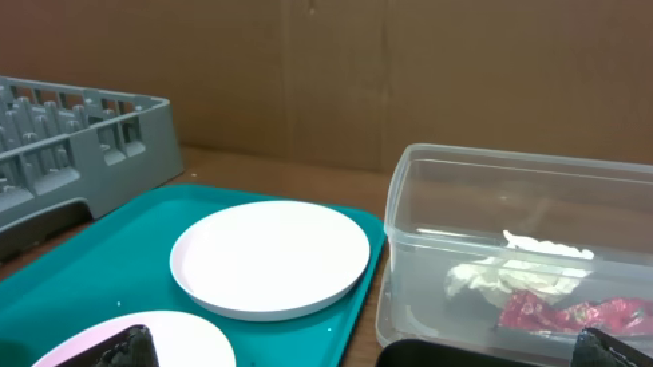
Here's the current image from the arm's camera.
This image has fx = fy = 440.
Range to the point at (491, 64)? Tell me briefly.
That's 53.2 centimetres.
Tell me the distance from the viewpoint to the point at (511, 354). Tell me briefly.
It's roughly 30.5 centimetres from the lens.
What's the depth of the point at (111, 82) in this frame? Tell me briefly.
Somewhere near 75.9 centimetres.
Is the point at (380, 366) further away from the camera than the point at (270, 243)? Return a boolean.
false
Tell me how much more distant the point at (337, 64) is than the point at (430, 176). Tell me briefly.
15.6 centimetres behind.
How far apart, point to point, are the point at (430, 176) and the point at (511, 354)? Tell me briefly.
They're about 19.6 centimetres apart.
